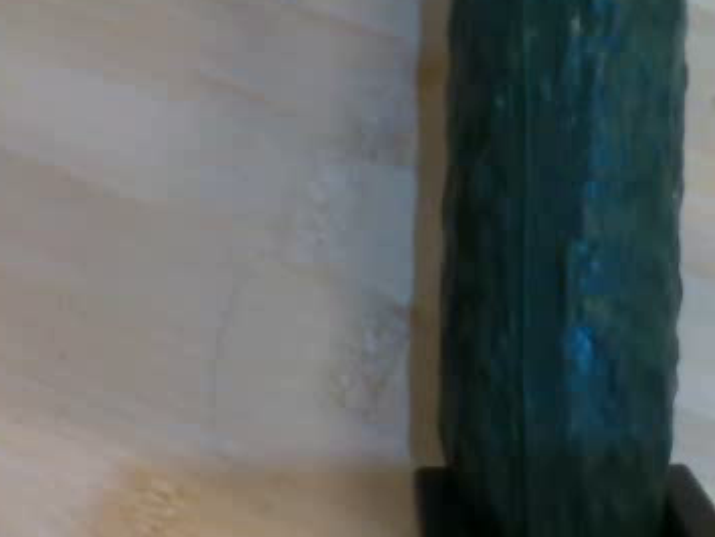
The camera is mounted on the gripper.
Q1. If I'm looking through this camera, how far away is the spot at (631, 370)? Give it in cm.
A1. 16.0 cm.

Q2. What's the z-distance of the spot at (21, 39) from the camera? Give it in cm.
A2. 24.9 cm.

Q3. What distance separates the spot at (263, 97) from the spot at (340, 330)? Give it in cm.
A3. 4.9 cm.

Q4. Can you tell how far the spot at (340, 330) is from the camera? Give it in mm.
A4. 231 mm.

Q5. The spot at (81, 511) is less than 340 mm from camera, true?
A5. Yes.

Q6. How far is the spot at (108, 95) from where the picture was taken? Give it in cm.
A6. 24.5 cm.

